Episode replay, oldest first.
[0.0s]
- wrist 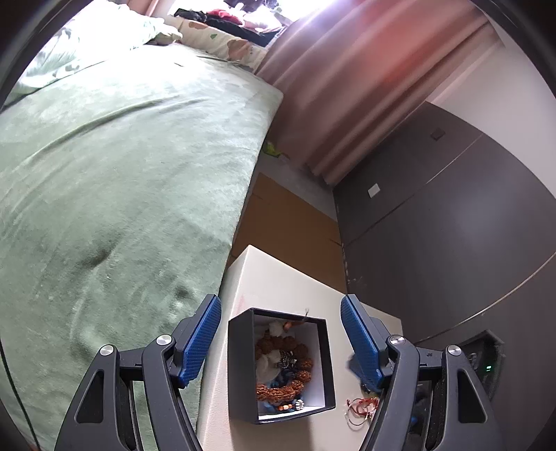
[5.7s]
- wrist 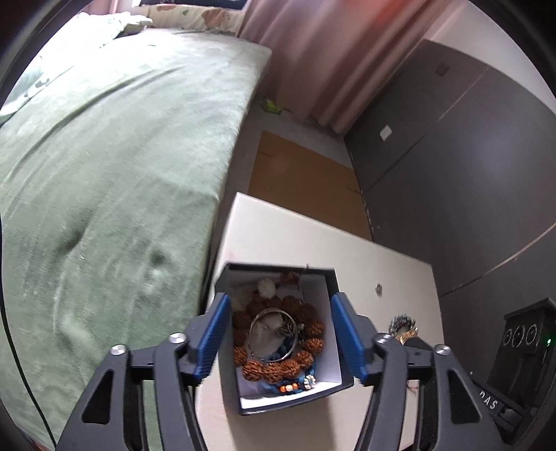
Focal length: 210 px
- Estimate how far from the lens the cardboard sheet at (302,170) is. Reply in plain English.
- Somewhere near 111.8 centimeters.
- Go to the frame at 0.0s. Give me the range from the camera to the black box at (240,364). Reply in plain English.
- About 18.1 centimeters.
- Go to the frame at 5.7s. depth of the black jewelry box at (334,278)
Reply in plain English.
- I'd say 19.4 centimeters.
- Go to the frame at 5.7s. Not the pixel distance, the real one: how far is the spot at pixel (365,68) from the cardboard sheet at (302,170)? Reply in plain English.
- About 88.5 centimeters.
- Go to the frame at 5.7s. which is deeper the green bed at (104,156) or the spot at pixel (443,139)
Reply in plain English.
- The spot at pixel (443,139) sits farther back.
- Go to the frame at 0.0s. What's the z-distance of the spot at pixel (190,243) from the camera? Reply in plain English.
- Depth: 26.4 centimeters.
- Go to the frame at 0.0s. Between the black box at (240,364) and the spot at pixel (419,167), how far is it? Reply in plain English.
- About 133.8 centimeters apart.
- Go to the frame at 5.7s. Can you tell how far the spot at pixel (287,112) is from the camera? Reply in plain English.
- 138.2 centimeters from the camera.
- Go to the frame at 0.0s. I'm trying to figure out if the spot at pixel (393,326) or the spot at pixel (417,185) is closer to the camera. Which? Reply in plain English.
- The closer one is the spot at pixel (393,326).
